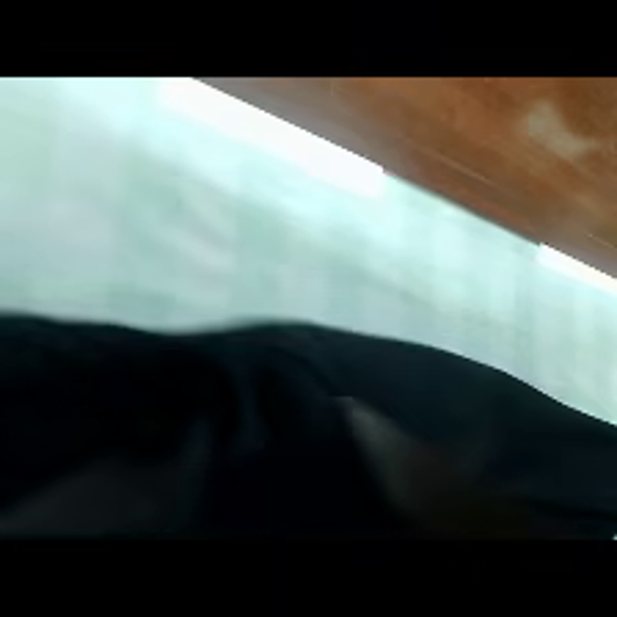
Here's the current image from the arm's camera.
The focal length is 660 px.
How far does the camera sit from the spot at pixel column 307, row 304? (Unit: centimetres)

43.9 centimeters

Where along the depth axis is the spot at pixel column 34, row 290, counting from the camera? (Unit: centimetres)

32.7 centimeters

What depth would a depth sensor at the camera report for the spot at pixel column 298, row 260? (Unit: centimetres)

44.1 centimeters

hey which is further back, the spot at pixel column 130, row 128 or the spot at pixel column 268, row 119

the spot at pixel column 268, row 119

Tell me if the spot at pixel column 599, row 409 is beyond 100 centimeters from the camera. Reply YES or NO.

NO

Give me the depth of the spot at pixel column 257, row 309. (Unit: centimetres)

41.2 centimeters

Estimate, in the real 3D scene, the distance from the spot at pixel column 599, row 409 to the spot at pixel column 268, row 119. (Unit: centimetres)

45.7 centimeters

